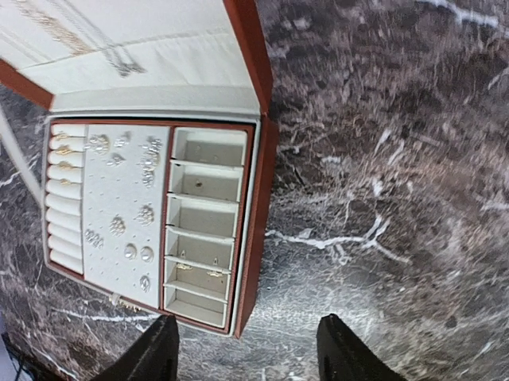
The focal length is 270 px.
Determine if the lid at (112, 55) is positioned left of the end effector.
Yes
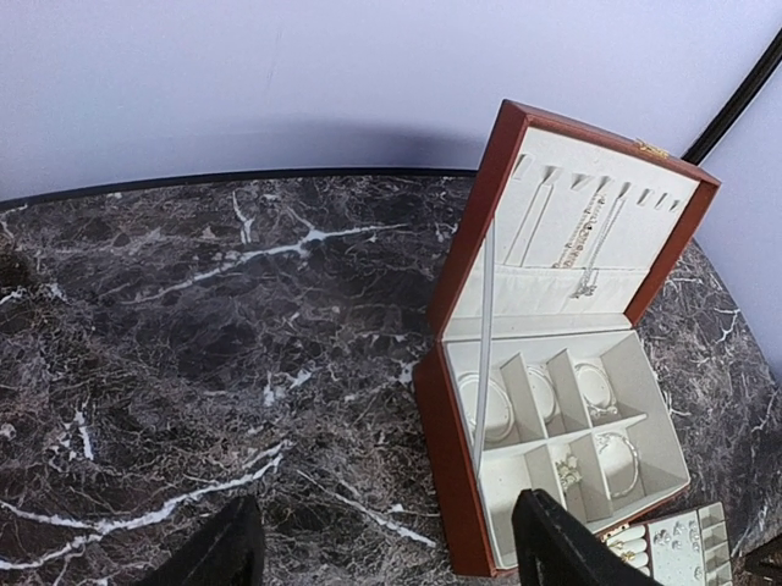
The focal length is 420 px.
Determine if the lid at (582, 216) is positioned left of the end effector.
No
